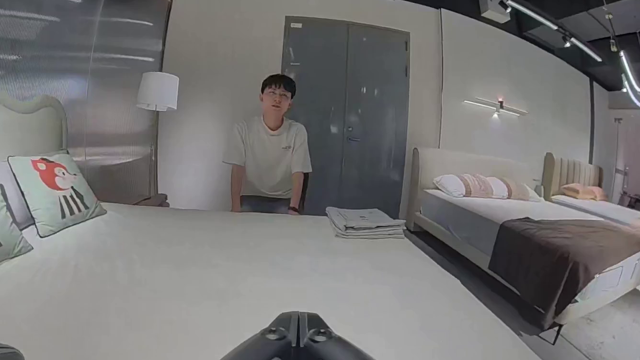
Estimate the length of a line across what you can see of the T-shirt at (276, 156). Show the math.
Physical span ≈ 47.8 cm
Edge pixels: (225, 152), (310, 160)
Span in pixels = √((310 - 225)² + (160 - 152)²) = 85 px
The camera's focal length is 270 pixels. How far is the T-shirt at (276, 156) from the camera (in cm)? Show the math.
Distance from the camera = focal length · physical span / span in pixels = 270 · 47.8 / 85 = 151.8 cm
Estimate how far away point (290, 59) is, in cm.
266.1
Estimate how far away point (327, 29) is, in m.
2.625
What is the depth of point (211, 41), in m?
2.551
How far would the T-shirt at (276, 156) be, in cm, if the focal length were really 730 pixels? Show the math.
Distance from the camera = focal length · physical span / span in pixels = 730 · 47.8 / 85 = 410.5 cm
